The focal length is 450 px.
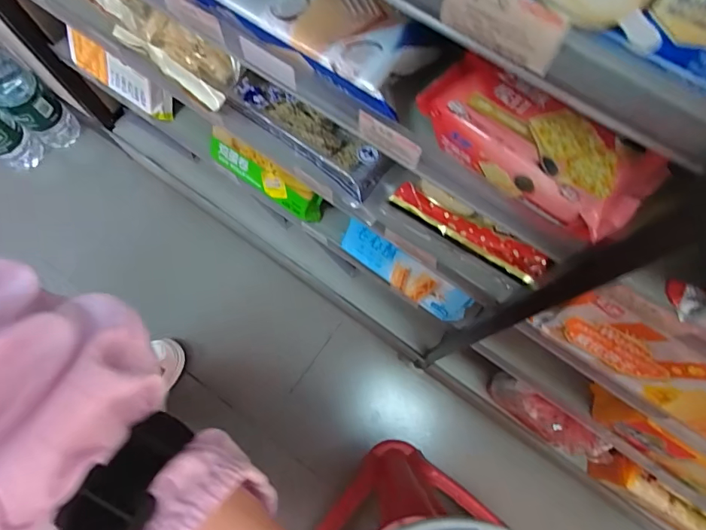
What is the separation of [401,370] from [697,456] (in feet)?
1.979

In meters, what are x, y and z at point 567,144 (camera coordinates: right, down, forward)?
(0.141, -0.079, 0.294)

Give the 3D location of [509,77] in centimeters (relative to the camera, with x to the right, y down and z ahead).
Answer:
(10.7, -12.9, 30.7)

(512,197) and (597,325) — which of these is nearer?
(512,197)

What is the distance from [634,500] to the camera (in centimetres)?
75.1

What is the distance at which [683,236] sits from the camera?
13.05 inches

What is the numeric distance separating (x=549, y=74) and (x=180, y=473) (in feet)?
0.780

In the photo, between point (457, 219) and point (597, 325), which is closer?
point (597, 325)

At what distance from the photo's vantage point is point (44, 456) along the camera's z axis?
0.163 meters

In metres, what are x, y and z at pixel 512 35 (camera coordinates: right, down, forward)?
(0.071, -0.102, 0.200)

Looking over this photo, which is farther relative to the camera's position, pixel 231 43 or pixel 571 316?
pixel 571 316

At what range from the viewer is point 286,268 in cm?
104.1

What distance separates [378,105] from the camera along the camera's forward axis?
32.3 cm

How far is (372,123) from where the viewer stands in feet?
1.125

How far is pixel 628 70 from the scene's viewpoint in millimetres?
190

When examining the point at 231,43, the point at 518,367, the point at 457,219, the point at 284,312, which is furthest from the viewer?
the point at 284,312

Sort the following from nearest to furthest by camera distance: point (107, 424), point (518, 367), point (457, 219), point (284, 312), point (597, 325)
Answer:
1. point (107, 424)
2. point (597, 325)
3. point (457, 219)
4. point (518, 367)
5. point (284, 312)

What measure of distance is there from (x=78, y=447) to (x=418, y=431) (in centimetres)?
92.9

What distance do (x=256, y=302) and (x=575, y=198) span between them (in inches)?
35.28

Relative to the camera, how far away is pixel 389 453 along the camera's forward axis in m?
0.970

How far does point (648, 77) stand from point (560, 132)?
0.356 feet

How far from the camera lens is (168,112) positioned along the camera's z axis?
0.768 meters

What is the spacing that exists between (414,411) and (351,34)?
877 mm
